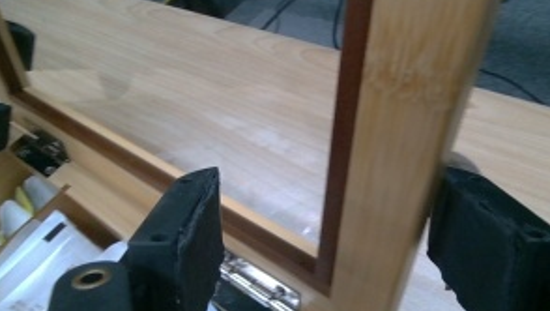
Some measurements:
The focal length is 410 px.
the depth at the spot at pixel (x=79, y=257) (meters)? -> Estimated at 0.186 m.
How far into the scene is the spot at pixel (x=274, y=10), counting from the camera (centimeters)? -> Somewhere near 157.6 cm.
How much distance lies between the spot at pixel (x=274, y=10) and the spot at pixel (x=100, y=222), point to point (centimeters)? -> Approximately 151.9 cm.
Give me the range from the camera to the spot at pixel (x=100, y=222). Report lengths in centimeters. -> It's 17.6 cm away.
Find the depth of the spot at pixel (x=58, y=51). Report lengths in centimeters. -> The depth is 40.4 cm.
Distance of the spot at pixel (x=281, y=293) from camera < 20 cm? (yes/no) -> yes
